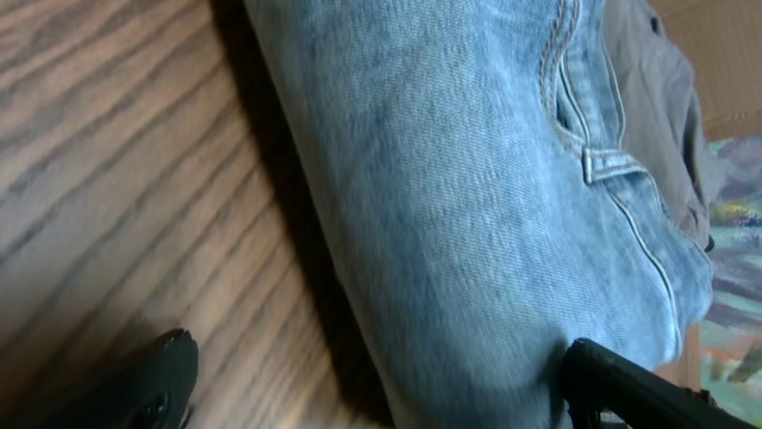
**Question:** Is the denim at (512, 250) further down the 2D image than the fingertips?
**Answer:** No.

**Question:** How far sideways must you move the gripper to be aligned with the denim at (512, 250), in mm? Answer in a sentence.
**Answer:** Lining my fingers up with the denim at (512, 250) takes a sideways move of 34 mm right.

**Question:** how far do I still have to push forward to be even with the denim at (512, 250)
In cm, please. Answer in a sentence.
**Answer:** Ignoring sideways offset, the denim at (512, 250) is ahead of the fingertips along the tool axis by 1.3 cm.

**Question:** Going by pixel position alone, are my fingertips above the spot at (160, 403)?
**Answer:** Yes.

